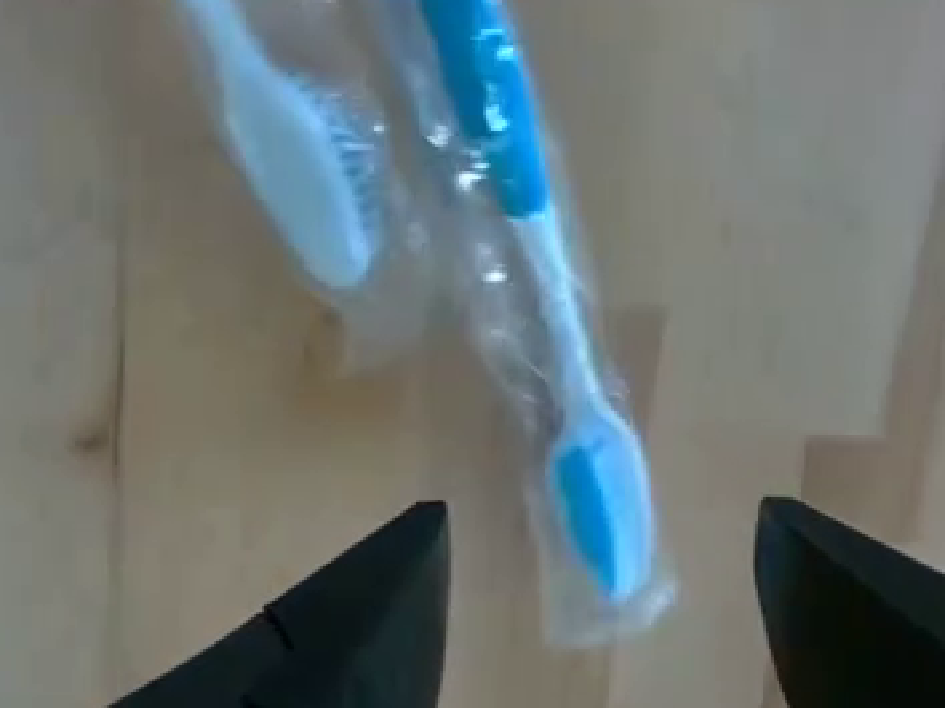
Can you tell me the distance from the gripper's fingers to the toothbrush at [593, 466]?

29 millimeters.

